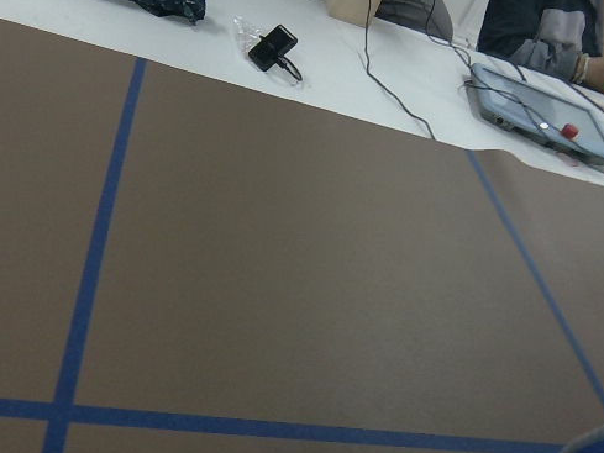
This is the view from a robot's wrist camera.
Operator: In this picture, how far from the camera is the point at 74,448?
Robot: It's about 29.7 cm away.
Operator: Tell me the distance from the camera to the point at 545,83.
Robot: I'd say 137.3 cm.
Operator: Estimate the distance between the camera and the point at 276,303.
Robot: Close to 41.7 cm.
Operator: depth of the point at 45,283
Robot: It's about 36.2 cm away.
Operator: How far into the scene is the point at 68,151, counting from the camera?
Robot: Roughly 45.7 cm.
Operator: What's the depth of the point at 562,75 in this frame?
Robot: It's roughly 146.4 cm from the lens.
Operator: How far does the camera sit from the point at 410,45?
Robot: Looks like 125.1 cm.
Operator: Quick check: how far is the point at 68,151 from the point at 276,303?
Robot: Approximately 20.5 cm.
